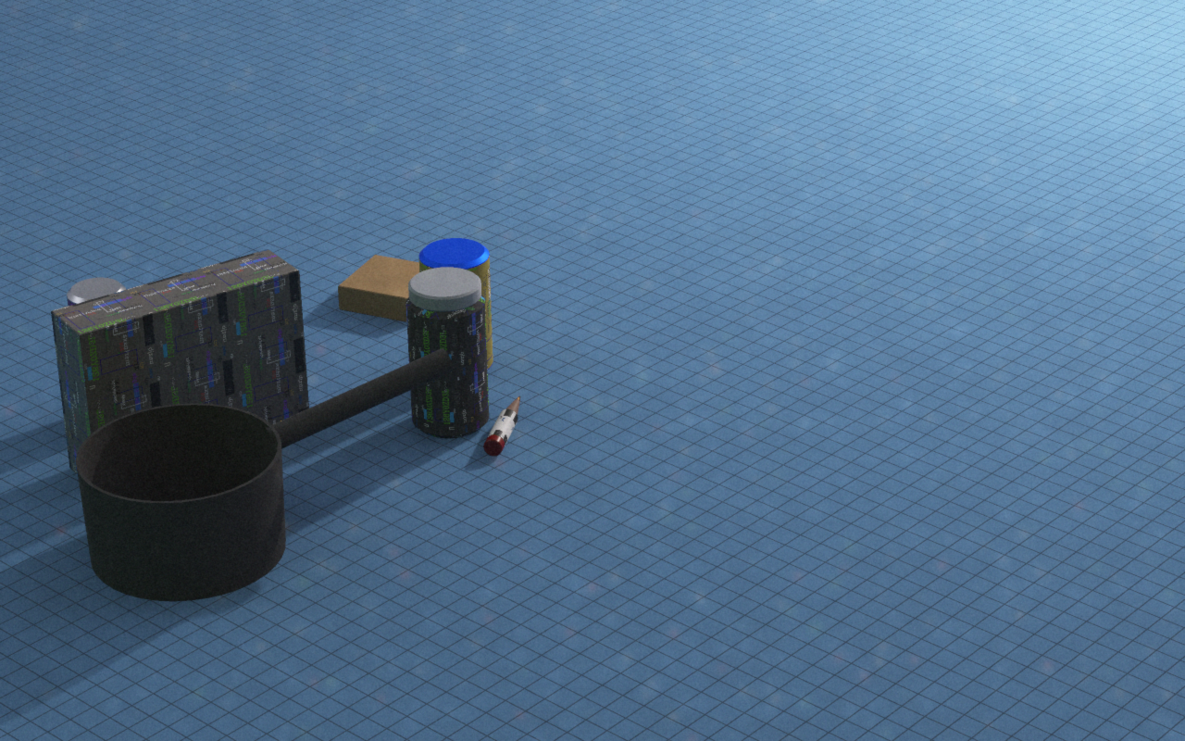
the surface at (42, 318) distance from viewpoint	264 cm
depth order the surface at (179, 524) vs the box at (379, 288) - farther	The box at (379, 288)
the marker at (502, 429) z-depth	239 cm
the pot at (198, 466) depth	230 cm
the surface at (122, 377) depth value	229 cm
